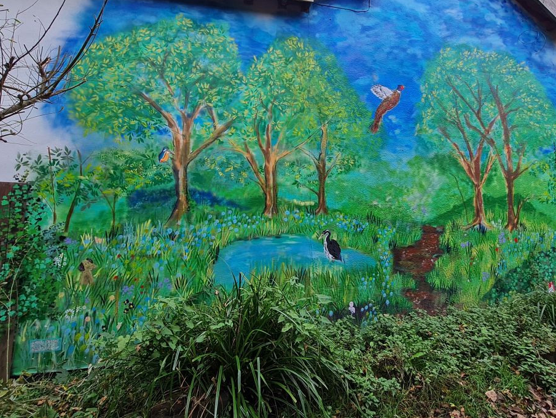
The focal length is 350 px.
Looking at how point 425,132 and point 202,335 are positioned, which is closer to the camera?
point 202,335

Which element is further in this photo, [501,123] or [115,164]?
[501,123]

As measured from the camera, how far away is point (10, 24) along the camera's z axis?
13.3 feet

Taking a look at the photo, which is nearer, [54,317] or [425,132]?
[54,317]

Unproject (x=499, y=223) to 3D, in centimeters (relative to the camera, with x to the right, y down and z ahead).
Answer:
(349, 22, 514)

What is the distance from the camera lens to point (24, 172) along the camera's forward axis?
13.4ft

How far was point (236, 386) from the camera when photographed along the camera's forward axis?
2.87 m

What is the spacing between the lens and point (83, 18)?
4251mm

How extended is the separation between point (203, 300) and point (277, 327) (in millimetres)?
1463

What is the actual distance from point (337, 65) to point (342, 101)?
1.73 feet

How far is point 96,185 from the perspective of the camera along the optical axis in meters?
4.19

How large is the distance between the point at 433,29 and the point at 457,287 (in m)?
4.00

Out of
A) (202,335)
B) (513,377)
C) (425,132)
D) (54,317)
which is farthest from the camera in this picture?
(425,132)

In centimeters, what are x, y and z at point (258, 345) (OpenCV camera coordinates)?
(-15, 114, 305)

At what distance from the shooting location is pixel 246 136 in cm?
454

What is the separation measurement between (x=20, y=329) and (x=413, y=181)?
5038 millimetres

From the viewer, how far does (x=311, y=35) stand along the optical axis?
472 centimetres

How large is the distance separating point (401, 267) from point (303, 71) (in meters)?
3.10

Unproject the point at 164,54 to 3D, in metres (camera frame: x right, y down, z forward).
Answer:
(-1.41, -1.97, 4.40)

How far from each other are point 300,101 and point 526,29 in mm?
4319

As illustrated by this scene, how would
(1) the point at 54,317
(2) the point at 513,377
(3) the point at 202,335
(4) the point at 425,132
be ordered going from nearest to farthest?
1. (3) the point at 202,335
2. (2) the point at 513,377
3. (1) the point at 54,317
4. (4) the point at 425,132

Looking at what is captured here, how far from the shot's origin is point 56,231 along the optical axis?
4100 millimetres

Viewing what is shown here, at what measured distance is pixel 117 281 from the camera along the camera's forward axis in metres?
4.20
